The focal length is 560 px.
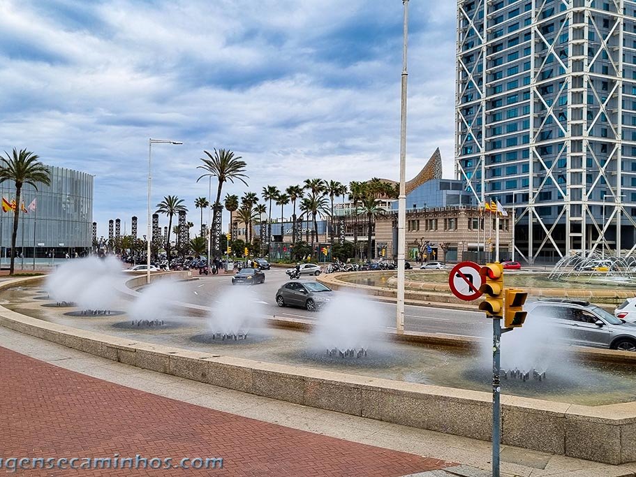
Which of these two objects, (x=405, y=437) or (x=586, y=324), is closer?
(x=405, y=437)

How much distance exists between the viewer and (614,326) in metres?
14.4

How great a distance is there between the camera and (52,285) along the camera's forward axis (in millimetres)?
30023

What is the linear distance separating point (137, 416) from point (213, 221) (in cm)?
6323

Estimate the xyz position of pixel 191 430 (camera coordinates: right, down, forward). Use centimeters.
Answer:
(-169, 258, 758)

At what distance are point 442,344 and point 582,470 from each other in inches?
271

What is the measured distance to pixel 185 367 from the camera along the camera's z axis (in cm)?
1053

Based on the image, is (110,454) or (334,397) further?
(334,397)

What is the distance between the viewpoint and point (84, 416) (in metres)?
8.13

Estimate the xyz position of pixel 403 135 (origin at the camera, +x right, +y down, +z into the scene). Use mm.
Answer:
(2673, -3214, 17539)

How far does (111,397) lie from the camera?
921cm

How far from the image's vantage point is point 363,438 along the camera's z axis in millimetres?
7459

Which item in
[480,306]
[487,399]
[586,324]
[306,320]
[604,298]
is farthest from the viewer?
[604,298]

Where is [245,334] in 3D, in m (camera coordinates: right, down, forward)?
(-2.00, 2.63, 15.53)

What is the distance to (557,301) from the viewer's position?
51.3ft

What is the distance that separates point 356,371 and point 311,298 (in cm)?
1518

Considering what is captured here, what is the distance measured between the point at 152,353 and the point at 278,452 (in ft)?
16.7

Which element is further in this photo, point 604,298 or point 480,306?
point 604,298

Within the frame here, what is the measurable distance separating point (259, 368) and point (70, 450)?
11.0 feet

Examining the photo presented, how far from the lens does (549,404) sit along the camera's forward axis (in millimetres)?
7141

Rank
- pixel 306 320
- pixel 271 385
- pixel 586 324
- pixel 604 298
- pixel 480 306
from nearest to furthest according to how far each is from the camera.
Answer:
pixel 480 306, pixel 271 385, pixel 586 324, pixel 306 320, pixel 604 298

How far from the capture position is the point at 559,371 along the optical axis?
10.8m

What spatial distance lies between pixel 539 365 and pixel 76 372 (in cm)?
896
